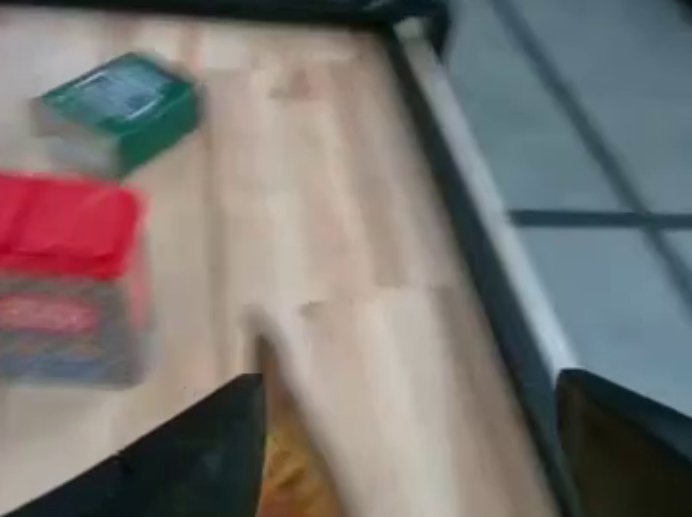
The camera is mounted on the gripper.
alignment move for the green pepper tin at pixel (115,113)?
Shift 151 mm to the left and 32 mm up.
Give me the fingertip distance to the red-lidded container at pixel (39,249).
About 166 mm straight-line.
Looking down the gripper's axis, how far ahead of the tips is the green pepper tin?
Approximately 266 mm.
